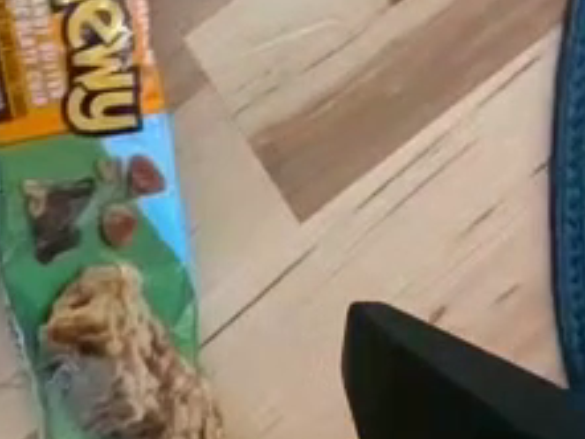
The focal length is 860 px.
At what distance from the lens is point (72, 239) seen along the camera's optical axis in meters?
0.138

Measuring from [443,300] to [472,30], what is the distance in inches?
2.22

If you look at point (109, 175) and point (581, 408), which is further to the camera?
point (109, 175)

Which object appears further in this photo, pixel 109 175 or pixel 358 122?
pixel 358 122

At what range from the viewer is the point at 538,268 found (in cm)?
20.3

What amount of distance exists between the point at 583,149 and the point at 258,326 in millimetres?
80

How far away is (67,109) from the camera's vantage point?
13.3 cm

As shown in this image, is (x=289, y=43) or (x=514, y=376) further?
(x=289, y=43)

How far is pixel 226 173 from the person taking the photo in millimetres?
165

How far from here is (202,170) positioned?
0.163m

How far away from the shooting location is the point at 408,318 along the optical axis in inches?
4.11

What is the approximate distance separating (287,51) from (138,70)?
0.124 ft

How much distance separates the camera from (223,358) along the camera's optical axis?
17.4cm

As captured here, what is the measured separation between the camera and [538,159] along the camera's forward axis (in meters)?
0.196

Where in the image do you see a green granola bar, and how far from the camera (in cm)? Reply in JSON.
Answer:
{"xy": [86, 228], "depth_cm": 13.9}

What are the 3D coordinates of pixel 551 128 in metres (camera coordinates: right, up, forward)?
(0.053, 0.019, 0.196)

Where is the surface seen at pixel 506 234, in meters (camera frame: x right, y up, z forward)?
(0.044, -0.003, 0.197)
